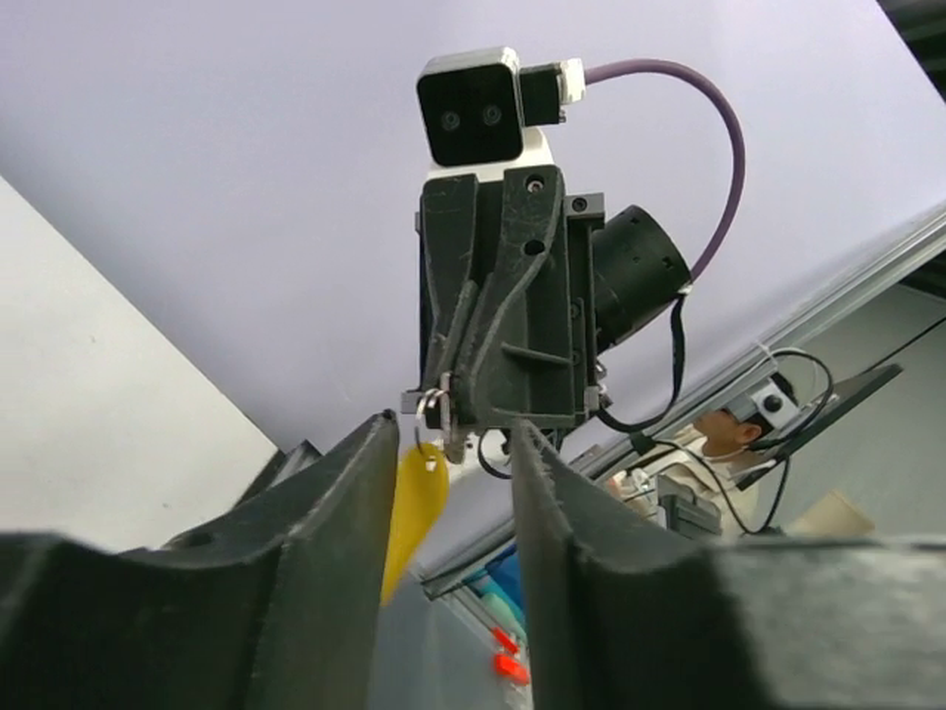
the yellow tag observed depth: 6 inches
